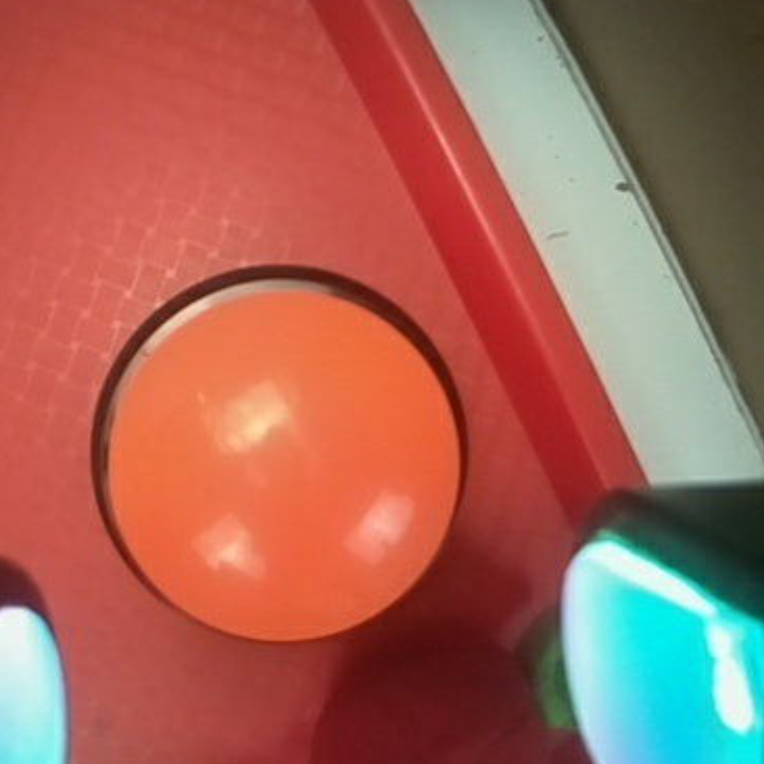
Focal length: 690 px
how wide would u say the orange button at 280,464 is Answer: Close to 3.0 inches.
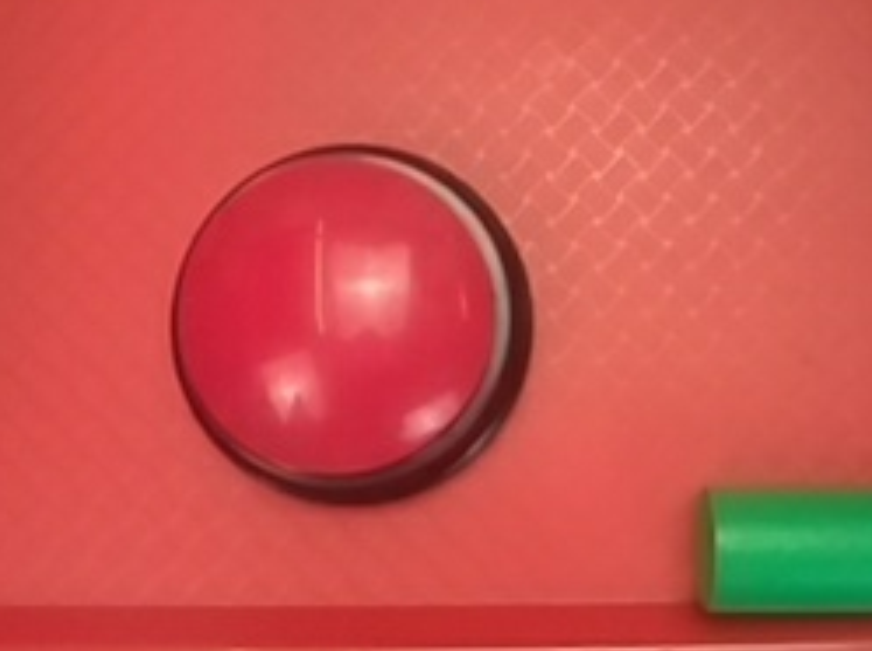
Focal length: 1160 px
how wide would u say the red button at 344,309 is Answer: Close to 3.2 inches.
